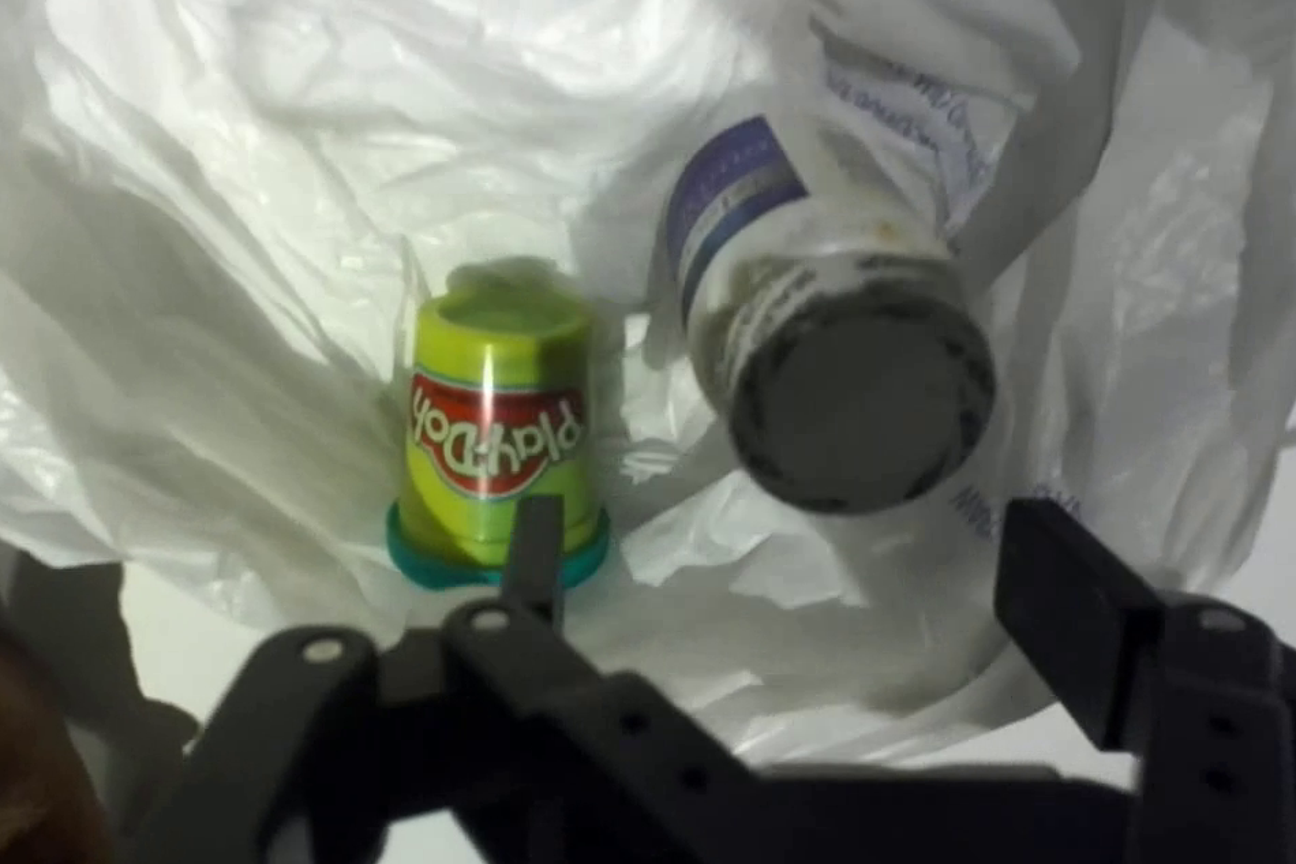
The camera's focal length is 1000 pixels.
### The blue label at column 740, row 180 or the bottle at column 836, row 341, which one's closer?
The bottle is nearer.

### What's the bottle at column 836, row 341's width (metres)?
roughly 0.042 metres

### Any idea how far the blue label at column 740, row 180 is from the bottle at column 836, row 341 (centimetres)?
It comes to 4.7 centimetres.

